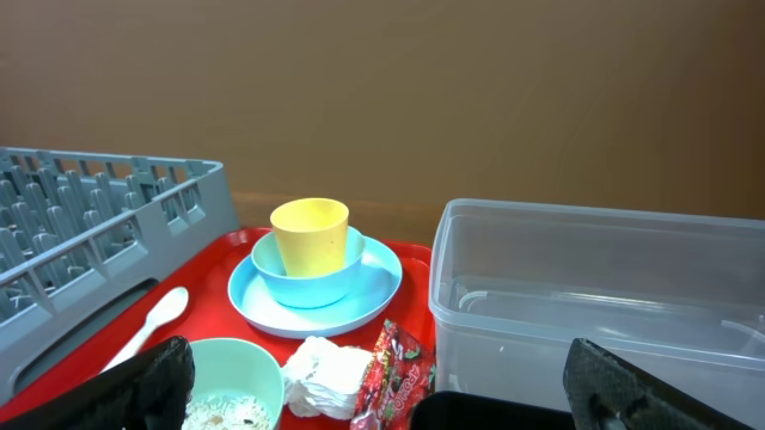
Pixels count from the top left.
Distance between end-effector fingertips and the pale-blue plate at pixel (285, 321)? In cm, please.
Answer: 29.9 centimetres
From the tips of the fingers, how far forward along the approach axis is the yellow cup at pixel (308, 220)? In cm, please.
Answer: 28.7 centimetres
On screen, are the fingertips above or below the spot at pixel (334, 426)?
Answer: Above
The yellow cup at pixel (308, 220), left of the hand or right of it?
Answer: Left
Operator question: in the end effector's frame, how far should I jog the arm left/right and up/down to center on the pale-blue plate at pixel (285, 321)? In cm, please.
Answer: 9.1 centimetres to the left; 17.8 centimetres down
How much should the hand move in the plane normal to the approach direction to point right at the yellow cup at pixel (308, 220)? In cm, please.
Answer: 7.3 centimetres to the left; 10.0 centimetres down
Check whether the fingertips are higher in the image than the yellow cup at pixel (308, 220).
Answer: No
